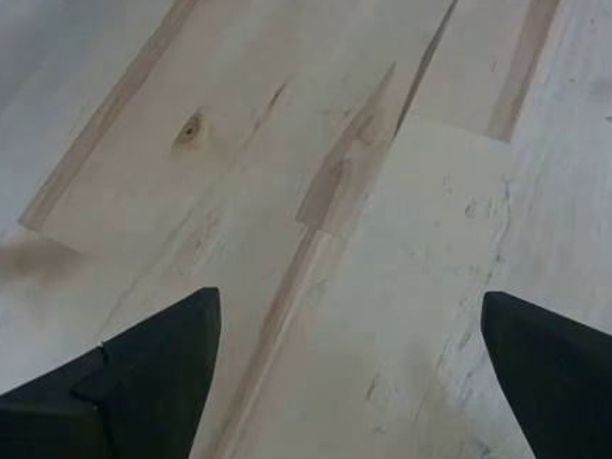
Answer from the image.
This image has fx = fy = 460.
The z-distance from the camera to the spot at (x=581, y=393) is 7.3cm.
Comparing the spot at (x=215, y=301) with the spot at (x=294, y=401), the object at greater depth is the spot at (x=294, y=401).
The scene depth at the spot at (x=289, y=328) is 16.2cm.
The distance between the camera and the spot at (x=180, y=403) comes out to 8.3cm.
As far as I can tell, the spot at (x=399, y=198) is 17.7cm from the camera.
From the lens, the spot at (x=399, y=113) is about 19.1cm away.
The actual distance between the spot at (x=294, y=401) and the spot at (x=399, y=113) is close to 12.1cm.
